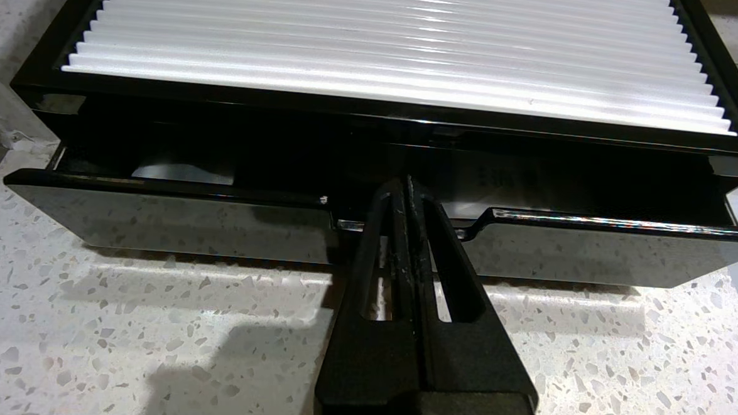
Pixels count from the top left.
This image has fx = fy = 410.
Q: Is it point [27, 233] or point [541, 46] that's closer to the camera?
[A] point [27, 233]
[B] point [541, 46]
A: B
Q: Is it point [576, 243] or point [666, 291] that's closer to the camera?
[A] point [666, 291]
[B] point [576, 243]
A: B
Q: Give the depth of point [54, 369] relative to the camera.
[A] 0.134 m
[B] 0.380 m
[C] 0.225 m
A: A
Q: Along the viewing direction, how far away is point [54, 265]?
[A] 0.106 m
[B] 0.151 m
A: B
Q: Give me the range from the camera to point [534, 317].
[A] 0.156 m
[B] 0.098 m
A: A
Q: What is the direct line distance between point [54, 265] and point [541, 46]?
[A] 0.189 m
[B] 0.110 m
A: A
